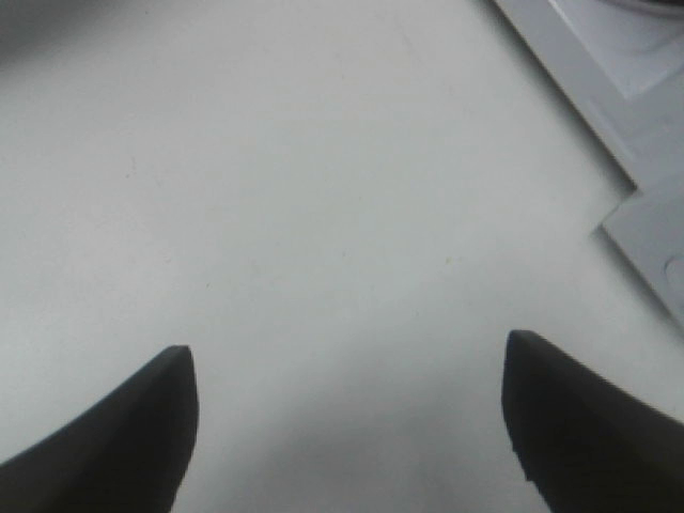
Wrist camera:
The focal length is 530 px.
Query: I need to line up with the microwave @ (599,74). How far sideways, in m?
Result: right by 0.117 m
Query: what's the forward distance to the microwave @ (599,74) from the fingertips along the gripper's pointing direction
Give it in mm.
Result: ~144 mm
